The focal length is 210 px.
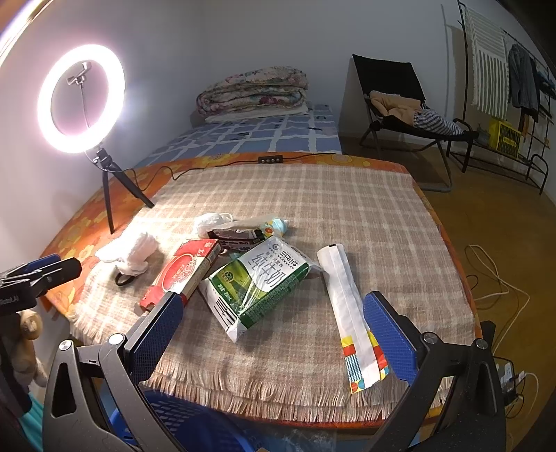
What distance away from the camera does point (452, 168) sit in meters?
1.147

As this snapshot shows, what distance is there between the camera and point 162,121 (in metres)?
1.042

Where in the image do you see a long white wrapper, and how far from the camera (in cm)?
[351, 313], 21.7 cm

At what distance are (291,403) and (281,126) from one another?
1074 millimetres

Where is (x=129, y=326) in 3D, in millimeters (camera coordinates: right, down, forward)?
(-208, 138, 234)

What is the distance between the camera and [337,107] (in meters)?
1.506

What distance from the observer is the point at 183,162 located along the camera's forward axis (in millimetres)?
689

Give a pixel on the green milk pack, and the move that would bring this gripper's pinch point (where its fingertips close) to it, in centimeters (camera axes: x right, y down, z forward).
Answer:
(257, 284), offset (-2.0, 2.7, 11.7)

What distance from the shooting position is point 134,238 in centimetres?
29.2

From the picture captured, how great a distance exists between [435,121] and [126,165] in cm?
149.8

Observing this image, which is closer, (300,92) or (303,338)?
(303,338)

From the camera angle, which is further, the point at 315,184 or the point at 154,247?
the point at 315,184

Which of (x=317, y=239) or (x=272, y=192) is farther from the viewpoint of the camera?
(x=272, y=192)

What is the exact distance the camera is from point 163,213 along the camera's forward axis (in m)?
0.433

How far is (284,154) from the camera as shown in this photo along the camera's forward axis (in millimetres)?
616

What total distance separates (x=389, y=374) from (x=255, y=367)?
0.487 feet

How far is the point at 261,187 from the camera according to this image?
46.4cm

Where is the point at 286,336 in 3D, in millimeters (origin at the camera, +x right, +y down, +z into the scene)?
(14, 119, 221)

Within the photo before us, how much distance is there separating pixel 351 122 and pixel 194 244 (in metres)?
1.745
